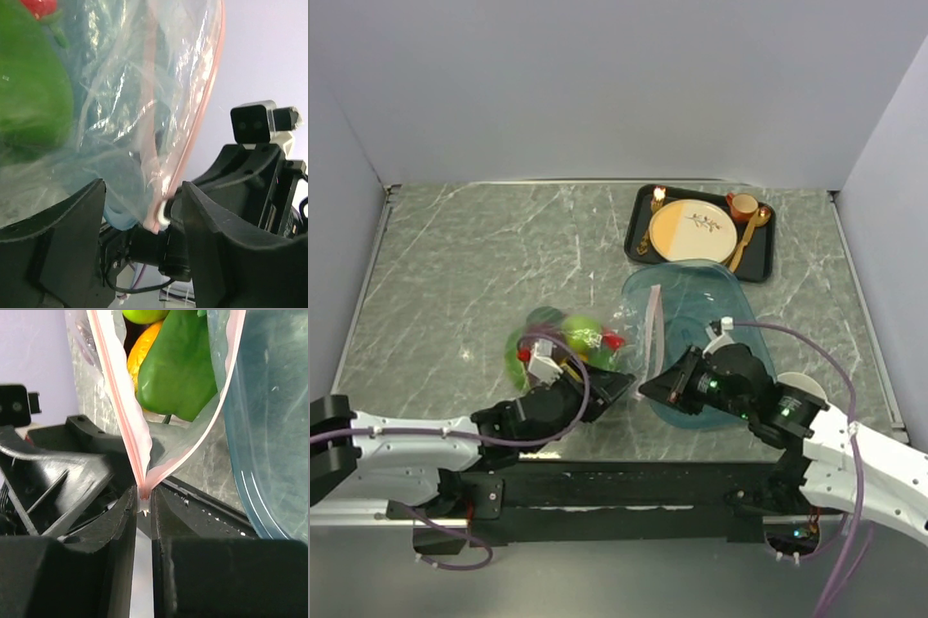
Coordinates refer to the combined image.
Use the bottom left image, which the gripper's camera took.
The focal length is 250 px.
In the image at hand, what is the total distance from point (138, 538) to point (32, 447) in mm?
113

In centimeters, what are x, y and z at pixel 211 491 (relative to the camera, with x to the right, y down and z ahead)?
(7.0, 3.3, 31.0)

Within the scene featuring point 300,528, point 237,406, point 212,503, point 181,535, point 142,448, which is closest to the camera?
point 181,535

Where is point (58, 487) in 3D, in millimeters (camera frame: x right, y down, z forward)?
(-64, 16, 169)

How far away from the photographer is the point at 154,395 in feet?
0.668

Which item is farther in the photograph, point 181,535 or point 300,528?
point 300,528

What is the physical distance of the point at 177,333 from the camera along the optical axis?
19.7cm

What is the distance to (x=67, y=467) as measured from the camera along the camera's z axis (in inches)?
6.31

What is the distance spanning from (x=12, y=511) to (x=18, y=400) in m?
0.106

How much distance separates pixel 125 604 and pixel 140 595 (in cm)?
51.1

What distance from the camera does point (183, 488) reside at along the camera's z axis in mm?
359

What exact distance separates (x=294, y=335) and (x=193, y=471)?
0.613 feet

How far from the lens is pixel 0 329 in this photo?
58.8 centimetres

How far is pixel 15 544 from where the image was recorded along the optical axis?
34mm

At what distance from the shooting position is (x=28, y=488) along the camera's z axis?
0.610 ft

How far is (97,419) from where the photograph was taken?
590 mm

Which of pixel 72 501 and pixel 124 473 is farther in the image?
pixel 124 473
